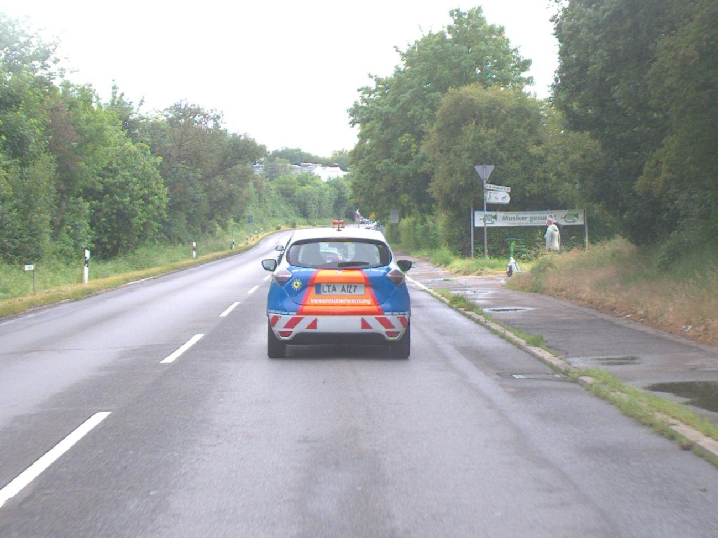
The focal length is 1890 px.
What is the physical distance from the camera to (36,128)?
2517 inches

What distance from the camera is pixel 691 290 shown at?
28.4 meters

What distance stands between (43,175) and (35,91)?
3.09 metres

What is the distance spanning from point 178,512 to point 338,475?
1770mm

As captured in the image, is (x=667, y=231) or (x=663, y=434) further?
(x=667, y=231)

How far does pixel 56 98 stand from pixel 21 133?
7801 mm

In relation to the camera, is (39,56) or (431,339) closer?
(431,339)

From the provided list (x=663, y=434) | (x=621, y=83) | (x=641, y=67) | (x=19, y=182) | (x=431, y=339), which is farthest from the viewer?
(x=19, y=182)

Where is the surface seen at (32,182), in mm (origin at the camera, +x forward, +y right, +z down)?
(60485, -10434, -2753)

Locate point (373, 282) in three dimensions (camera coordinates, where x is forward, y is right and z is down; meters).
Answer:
(21.30, 0.17, 0.15)

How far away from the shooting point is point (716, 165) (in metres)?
28.0

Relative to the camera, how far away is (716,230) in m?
32.5

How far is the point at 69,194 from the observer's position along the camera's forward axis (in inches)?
2398

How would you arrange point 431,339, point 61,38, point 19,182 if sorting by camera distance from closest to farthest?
point 431,339, point 19,182, point 61,38

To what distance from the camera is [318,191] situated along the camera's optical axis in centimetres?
2120

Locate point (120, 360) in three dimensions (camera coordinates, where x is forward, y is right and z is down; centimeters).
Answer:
(2210, -278, 106)

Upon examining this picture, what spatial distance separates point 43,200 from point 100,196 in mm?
14938

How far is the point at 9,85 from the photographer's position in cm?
6469

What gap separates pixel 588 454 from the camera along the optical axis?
12755 mm

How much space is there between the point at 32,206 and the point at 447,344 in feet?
121

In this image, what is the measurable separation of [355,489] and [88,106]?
63144 mm

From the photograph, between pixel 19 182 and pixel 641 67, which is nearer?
pixel 641 67

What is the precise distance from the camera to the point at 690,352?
21.8m
